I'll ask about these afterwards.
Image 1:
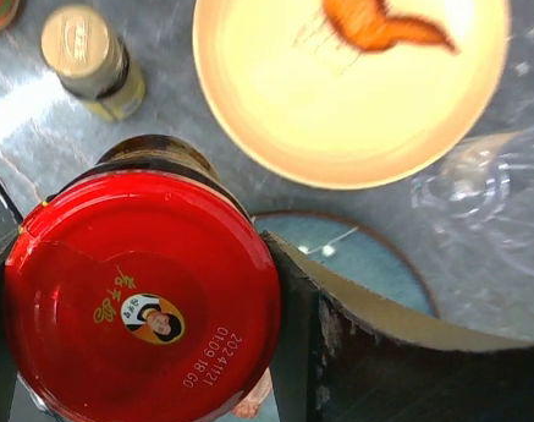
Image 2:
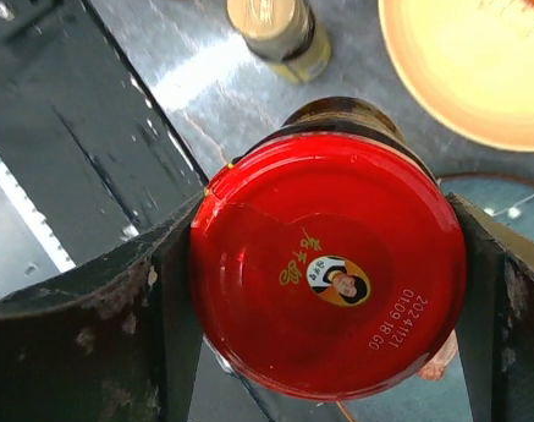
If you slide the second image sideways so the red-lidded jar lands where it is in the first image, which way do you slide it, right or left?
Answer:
Left
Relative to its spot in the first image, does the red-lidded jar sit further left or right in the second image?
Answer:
Right
